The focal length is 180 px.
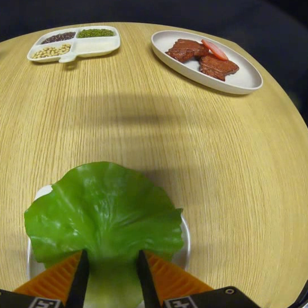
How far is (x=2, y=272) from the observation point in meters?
0.097

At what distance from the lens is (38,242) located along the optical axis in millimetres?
111

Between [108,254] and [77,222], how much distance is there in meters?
0.039

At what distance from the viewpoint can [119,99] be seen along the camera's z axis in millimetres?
205

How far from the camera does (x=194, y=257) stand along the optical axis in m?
0.145

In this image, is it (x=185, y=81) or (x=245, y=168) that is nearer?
(x=245, y=168)

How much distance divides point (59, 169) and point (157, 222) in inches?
4.21

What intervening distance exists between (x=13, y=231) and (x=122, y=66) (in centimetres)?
26.9

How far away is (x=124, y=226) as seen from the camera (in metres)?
0.132

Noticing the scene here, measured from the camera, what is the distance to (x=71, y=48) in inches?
8.83

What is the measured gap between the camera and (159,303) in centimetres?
6.1

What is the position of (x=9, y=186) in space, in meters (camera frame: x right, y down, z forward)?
(-0.143, 0.033, 0.140)

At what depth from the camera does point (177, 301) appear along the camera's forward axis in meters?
0.058

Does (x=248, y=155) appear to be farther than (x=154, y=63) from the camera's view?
No

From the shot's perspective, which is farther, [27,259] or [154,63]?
[154,63]

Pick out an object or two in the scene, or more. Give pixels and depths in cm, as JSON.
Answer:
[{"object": "oval white plate", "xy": [244, 77], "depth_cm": 28.3}, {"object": "wooden tabletop", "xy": [109, 117], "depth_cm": 19.2}, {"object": "divided white dish", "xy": [75, 44], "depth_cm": 23.9}, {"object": "white tray", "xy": [185, 241], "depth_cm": 14.5}, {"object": "leafy greens", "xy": [104, 218], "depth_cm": 13.1}]

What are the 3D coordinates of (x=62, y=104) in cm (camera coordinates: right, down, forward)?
(-10.3, -7.1, 19.2)

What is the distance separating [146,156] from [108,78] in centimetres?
13.3
